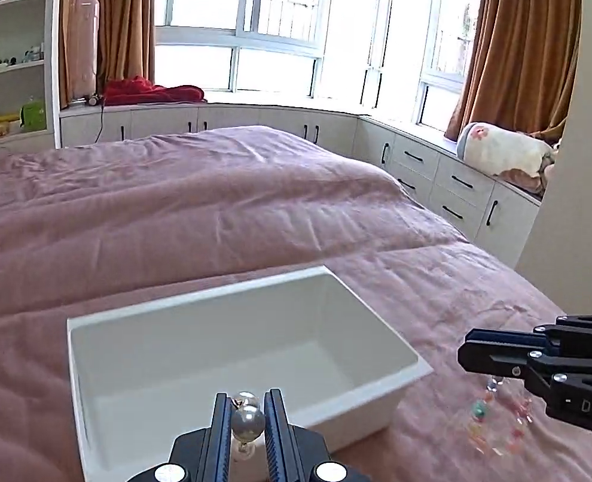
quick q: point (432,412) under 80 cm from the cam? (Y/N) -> Y
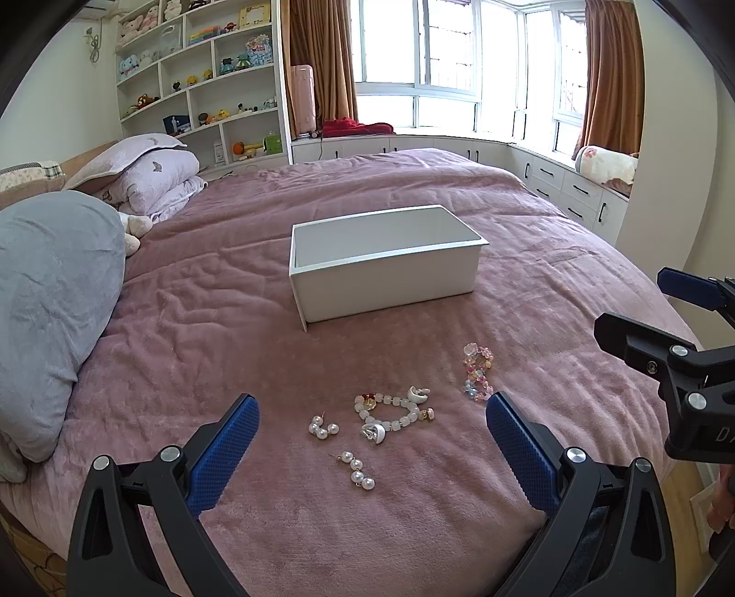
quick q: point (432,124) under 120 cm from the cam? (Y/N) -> N
